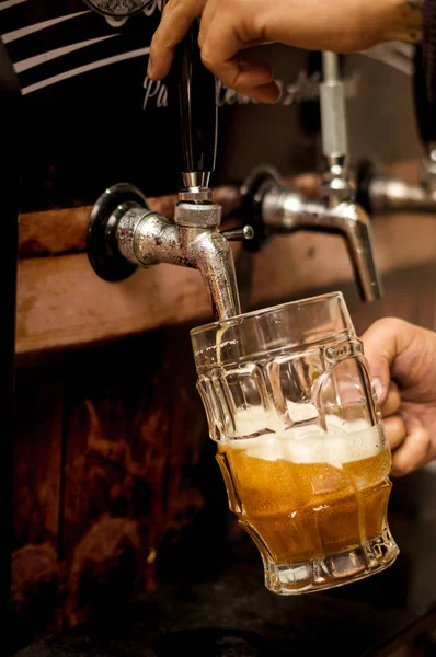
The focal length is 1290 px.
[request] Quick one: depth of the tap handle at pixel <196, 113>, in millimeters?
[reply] The camera is 702 mm from the tap handle at pixel <196, 113>.
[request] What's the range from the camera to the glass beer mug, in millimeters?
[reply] 632 mm, roughly.
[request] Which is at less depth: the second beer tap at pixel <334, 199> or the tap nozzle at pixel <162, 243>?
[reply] The tap nozzle, by the look of it.
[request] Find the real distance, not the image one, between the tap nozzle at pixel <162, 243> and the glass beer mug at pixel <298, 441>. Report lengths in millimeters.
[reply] ~154 mm
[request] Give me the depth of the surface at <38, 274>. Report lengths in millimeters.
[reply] I'd estimate 722 mm.
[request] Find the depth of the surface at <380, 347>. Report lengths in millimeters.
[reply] Somewhere near 787 mm.
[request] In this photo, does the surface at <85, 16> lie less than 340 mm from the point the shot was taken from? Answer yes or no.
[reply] No
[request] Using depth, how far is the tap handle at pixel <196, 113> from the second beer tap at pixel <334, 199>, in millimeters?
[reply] I'd say 188 mm.
